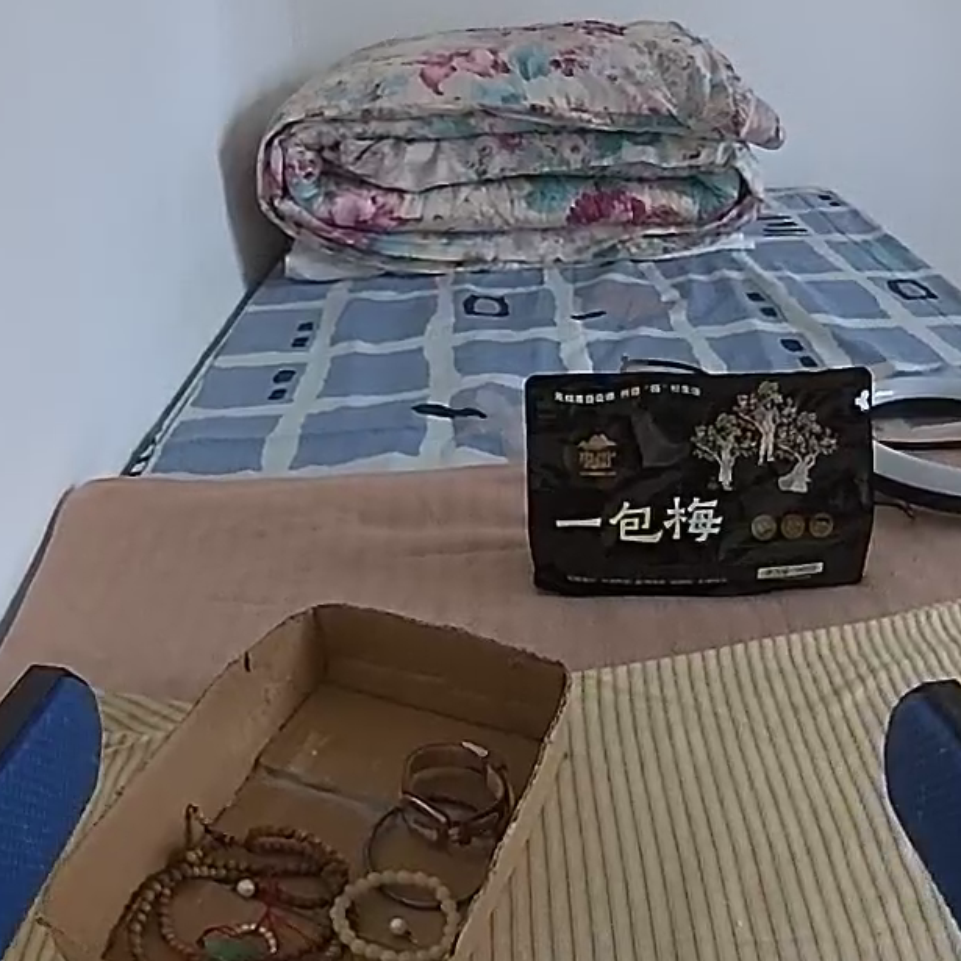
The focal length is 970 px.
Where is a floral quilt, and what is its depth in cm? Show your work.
Pixel: (544, 139)
Edges: (511, 28), (526, 263)
Size in pixels = √((526 - 511)² + (263 - 28)²) = 235 px
True size ≈ 34.5 cm
Depth = focal length · true size / size in pixels = 970 · 34.5 / 235 = 142.4 cm
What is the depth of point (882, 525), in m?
0.699
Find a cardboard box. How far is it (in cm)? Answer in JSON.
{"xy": [302, 738], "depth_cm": 52.3}
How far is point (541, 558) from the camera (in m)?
0.654
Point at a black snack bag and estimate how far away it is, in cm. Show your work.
Pixel: (666, 477)
Edges: (527, 483), (870, 480)
Size in pixels = √((870 - 527)² + (483 - 480)²) = 343 px
True size ≈ 23.4 cm
Depth = focal length · true size / size in pixels = 970 · 23.4 / 343 = 66.2 cm
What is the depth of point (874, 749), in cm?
49.4
